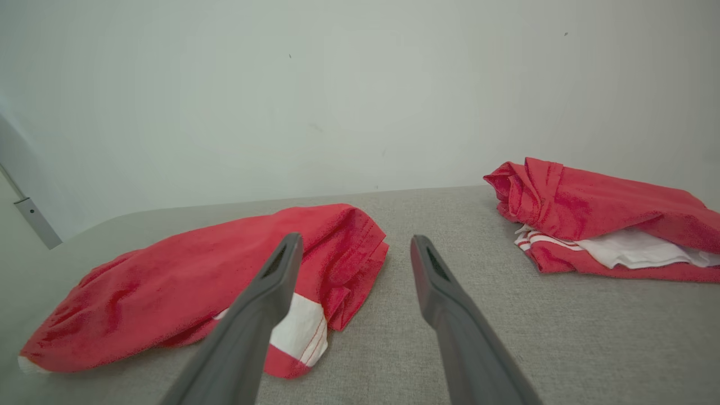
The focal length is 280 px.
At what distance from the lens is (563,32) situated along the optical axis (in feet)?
1.537

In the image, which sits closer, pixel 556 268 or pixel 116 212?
pixel 556 268

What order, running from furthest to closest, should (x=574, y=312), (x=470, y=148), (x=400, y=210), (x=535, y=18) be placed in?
(x=470, y=148), (x=535, y=18), (x=400, y=210), (x=574, y=312)

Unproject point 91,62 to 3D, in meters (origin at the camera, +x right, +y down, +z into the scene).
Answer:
(-0.661, -0.345, 0.657)

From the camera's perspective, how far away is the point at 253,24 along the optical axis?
56.4 cm

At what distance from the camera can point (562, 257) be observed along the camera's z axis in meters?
0.227

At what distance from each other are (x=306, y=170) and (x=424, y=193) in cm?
37.7

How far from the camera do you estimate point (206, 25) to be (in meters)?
0.581

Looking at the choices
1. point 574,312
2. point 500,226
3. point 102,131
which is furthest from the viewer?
point 102,131

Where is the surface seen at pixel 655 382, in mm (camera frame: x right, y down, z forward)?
(172, 104, 147)

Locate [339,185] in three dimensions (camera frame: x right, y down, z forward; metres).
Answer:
(-0.047, -0.040, 0.704)

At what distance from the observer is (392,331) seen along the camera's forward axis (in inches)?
8.09

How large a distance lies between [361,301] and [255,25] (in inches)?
23.59

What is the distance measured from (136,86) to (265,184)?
39.1 centimetres

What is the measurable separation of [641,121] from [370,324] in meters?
0.665

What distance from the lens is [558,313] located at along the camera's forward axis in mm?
198

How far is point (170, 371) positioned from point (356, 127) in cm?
53.3

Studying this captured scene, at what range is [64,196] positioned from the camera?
887 mm

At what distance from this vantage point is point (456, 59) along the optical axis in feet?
1.722

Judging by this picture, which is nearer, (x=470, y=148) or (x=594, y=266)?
(x=594, y=266)

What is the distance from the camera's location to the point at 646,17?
42.6 centimetres

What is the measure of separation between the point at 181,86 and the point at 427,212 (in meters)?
0.658

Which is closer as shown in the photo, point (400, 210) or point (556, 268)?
point (556, 268)
